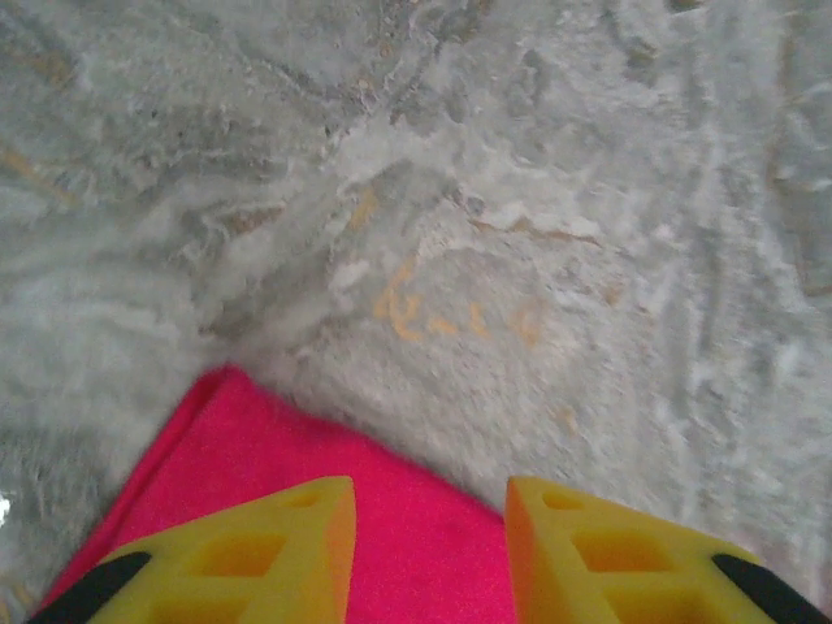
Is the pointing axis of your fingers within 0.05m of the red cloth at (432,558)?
no

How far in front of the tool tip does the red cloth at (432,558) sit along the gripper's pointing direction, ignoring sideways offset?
2.0in

